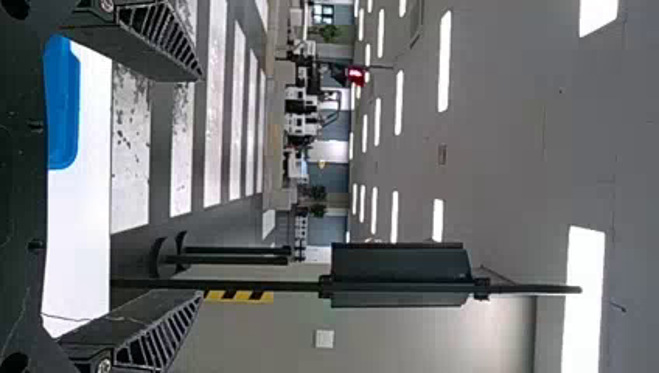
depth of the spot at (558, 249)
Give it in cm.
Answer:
221.1 cm
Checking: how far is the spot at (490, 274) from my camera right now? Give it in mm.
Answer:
2970 mm
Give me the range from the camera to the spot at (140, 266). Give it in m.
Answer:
2.077 m
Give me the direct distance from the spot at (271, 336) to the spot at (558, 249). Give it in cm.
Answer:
202.8 cm
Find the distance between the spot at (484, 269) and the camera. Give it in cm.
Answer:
314.4 cm
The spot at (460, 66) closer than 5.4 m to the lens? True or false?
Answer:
true
